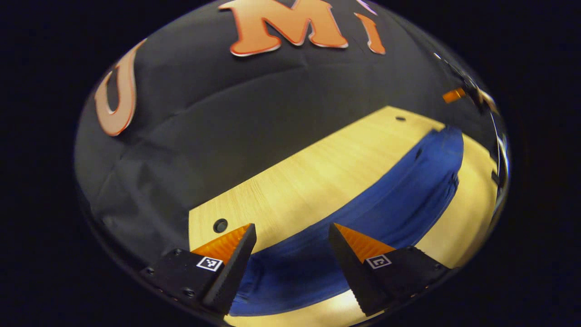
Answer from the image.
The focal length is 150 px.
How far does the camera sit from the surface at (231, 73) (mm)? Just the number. 259
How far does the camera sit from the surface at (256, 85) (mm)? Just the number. 302
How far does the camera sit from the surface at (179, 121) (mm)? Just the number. 264
